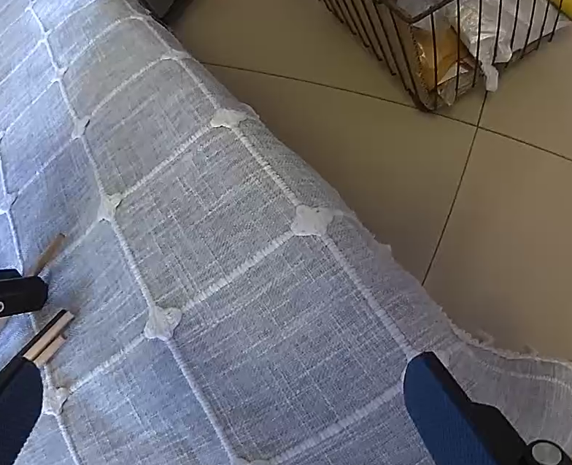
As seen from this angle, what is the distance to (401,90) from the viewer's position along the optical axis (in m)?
0.56

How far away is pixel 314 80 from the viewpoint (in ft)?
1.98

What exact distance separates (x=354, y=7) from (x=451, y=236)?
10.76 inches

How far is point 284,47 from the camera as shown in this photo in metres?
0.64

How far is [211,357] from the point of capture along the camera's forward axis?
0.17 metres

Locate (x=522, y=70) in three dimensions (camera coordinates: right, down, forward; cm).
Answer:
(31.9, -21.0, 50.8)

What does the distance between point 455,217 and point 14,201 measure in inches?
17.29

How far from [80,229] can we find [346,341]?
147 millimetres

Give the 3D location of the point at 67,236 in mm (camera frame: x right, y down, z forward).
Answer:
(-116, 2, 219)

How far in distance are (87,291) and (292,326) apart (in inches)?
4.13

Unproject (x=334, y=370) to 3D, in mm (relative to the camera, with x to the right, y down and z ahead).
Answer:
(18, 48, 153)

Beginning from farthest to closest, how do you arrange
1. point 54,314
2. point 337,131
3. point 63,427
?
1. point 337,131
2. point 54,314
3. point 63,427

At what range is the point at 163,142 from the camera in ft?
0.71

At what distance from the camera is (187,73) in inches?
9.18

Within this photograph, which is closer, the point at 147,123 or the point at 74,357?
the point at 74,357

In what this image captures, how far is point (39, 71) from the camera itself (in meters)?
0.29

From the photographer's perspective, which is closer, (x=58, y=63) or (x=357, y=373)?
(x=357, y=373)

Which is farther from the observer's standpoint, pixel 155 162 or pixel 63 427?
pixel 155 162

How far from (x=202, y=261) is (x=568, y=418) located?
0.589 feet

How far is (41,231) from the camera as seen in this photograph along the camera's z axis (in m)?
0.23

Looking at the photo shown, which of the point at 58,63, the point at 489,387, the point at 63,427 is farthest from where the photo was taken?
the point at 58,63

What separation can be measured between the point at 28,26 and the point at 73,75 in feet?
0.44

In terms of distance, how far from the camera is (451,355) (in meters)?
0.14
